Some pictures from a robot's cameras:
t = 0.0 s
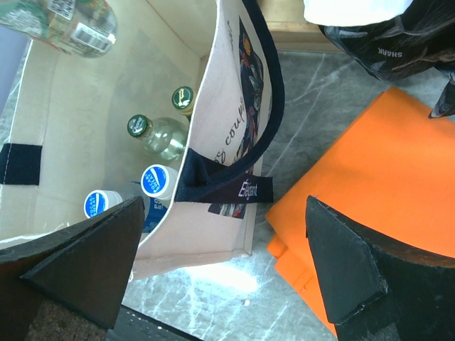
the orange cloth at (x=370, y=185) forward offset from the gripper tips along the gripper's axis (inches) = 4.9
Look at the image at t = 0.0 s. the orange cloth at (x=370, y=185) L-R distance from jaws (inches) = 6.9 to the right
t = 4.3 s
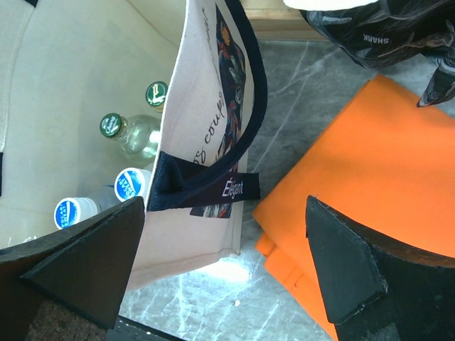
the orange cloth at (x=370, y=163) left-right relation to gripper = right
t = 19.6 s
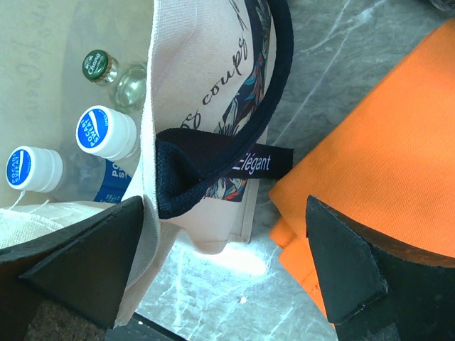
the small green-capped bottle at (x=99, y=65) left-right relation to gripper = left
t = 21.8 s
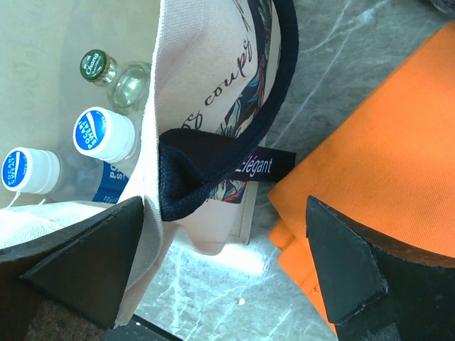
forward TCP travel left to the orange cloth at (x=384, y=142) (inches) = 4.1
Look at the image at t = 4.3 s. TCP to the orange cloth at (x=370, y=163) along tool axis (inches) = 5.4
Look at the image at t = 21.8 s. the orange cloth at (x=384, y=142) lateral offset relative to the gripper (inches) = 5.7 to the right
